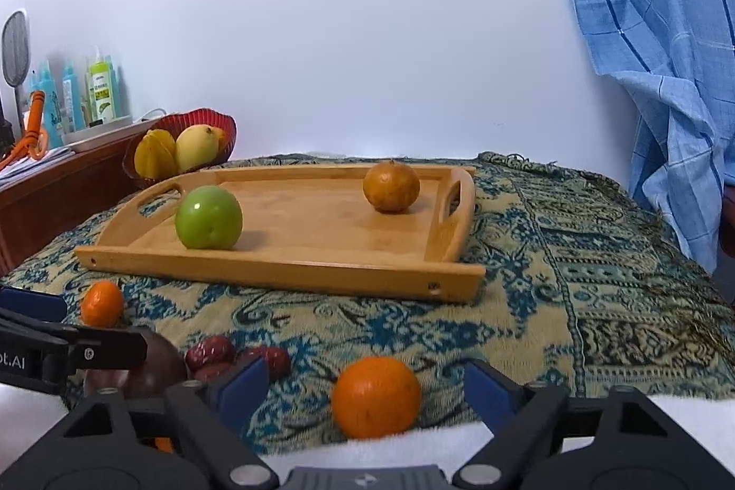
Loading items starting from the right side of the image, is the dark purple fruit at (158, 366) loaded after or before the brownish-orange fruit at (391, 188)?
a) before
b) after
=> b) after
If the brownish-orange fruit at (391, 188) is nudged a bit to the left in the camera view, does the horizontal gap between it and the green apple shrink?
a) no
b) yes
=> b) yes
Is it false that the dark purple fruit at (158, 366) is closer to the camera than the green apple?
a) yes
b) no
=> b) no
